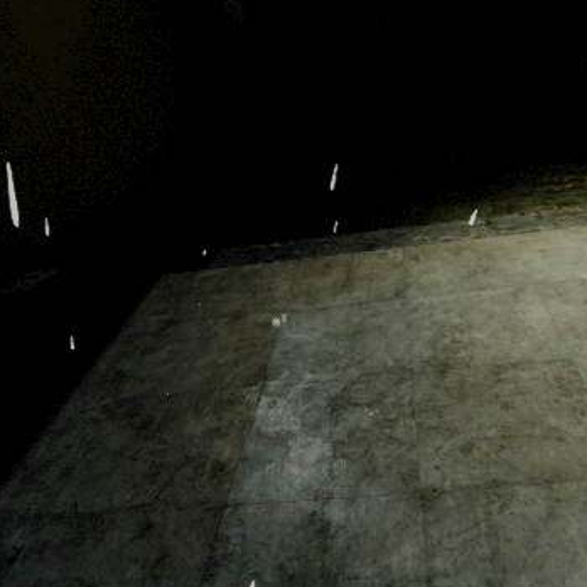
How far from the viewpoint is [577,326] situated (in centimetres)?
429

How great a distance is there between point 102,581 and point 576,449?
2.97m

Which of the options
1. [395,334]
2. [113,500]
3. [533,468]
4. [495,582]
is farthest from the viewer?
[395,334]

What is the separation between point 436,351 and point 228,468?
1.93 meters

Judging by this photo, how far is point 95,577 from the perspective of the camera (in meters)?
3.14

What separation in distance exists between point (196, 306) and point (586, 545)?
177 inches

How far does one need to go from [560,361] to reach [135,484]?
3.26m

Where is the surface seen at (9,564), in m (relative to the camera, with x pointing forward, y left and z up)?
(3.38, 1.72, -1.67)

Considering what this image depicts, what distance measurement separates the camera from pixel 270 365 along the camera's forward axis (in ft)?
15.6

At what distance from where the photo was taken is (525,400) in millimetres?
3644

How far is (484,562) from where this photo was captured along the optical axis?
2.62m

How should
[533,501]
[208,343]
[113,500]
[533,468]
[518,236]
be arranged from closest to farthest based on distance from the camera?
[533,501] < [533,468] < [113,500] < [208,343] < [518,236]

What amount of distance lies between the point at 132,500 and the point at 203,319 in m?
2.39

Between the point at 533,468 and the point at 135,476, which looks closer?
the point at 533,468

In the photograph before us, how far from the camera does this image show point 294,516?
3.19 meters

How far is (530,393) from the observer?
3694mm

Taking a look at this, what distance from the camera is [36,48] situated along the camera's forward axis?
5.44m

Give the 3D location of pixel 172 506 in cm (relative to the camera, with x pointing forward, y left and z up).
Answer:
(350, 77, -140)

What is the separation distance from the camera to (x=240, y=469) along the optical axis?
3.67m

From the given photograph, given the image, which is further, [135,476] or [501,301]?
[501,301]

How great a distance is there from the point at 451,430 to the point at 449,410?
21cm

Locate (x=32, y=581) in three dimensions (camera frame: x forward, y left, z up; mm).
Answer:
(3225, 1518, -1707)

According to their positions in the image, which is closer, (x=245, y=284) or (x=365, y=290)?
(x=365, y=290)
